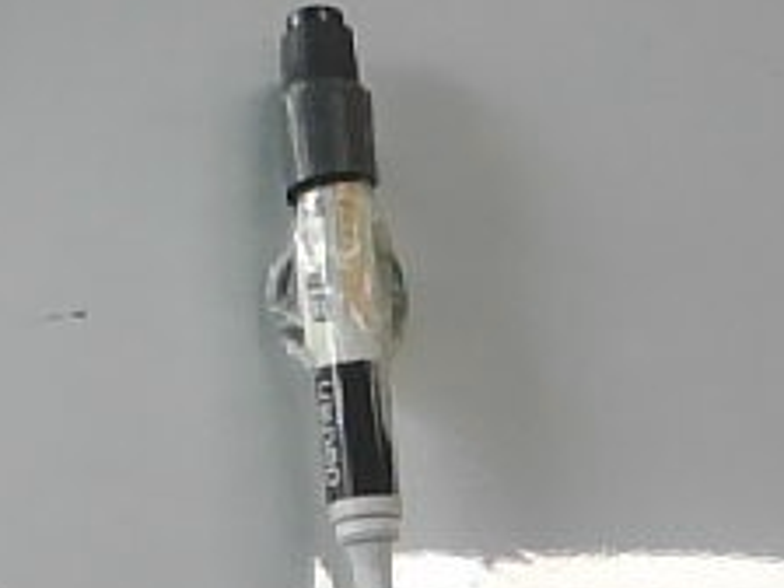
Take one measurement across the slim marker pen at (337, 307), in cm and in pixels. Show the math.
Real span: about 12.2 cm
Edge pixels: (337, 8), (337, 582)
Span in the image = 582 - 8 = 574 px
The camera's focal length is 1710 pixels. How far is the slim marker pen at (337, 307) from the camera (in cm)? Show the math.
Distance from the camera = focal length * real span / span in the image = 1710 * 12.2 / 574 = 36.3 cm
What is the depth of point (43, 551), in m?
0.368
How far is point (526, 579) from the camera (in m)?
0.367
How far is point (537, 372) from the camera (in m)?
0.374
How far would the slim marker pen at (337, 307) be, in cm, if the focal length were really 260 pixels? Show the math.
Distance from the camera = focal length * real span / span in the image = 260 * 12.2 / 574 = 5.5 cm
